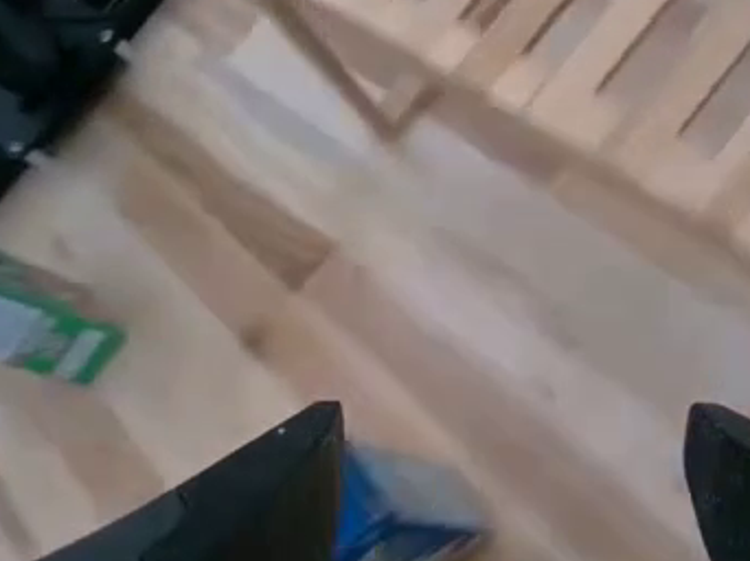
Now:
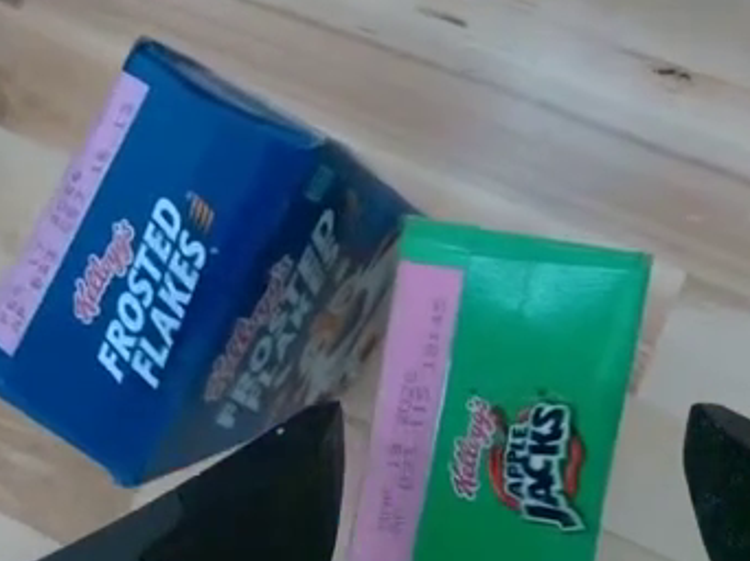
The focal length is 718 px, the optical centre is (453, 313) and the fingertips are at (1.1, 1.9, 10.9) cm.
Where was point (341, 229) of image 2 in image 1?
[390, 547]
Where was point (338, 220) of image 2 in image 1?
[391, 542]
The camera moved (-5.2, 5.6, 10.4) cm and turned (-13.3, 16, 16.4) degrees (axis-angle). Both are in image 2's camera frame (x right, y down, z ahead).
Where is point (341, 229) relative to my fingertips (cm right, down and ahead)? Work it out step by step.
Same point in image 1: (390, 547)
Lens distortion: small
Without the rotation = (390, 547) rotated by (13.3, -16, -16.4) degrees = (235, 418)
Disparity in y = 418 - 229 = 189 px
Pixels from centre = 418 - 313 = 105 px
Depth = (focal length * move down - pixels from centre * move ahead) / disparity = (718 * 5.6 - 105 * 10.4) / 189 = (4020.8 - 1092) / 189 = 2928.8 / 189 = 15.5 cm
Right of the camera = (x - centre x) * depth / focal length = (341 - 453) * 15.5 / 718 = -2.4 cm
Down from the camera = (y - centre y) * depth / focal length = (229 - 313) * 15.5 / 718 = -1.8 cm
Offset = (right, down, depth) - fingertips = (-2.4, -1.8, 15.5) - (1.1, 1.9, 10.9) = (-3.5, -3.7, 4.6) cm
Would closing now pinch that exact spot? no
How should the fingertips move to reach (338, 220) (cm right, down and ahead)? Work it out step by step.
Same point in image 1: (391, 542)
Lens distortion: small
Without the rotation = (391, 542) rotated by (13.3, -16, -16.4) degrees = (235, 413)
Disparity in y = 413 - 220 = 193 px
Pixels from centre = 413 - 313 = 100 px
Depth = (focal length * move down - pixels from centre * move ahead) / disparity = (718 * 5.6 - 100 * 10.4) / 193 = (4020.8 - 1040) / 193 = 2980.8 / 193 = 15.4 cm
Right of the camera = (x - centre x) * depth / focal length = (338 - 453) * 15.4 / 718 = -2.5 cm
Down from the camera = (y - centre y) * depth / focal length = (220 - 313) * 15.4 / 718 = -2.0 cm
Offset = (right, down, depth) - fingertips = (-2.5, -2.0, 15.4) - (1.1, 1.9, 10.9) = (-3.6, -3.9, 4.5) cm
Would closing now pinch that exact spot? no
